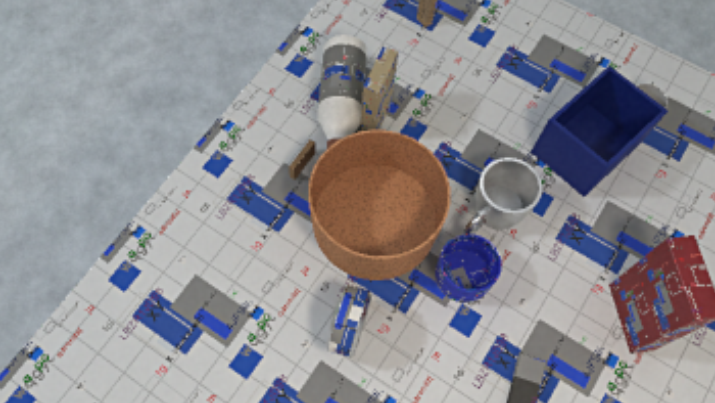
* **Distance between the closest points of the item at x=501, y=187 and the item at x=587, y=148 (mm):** 59
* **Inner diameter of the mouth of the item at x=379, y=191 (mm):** 169
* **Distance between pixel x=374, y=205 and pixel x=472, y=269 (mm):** 155
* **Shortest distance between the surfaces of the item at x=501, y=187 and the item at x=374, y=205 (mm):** 29
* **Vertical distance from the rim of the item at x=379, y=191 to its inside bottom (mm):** 84
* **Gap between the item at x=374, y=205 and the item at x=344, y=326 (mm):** 26
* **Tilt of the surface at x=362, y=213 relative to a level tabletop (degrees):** 0
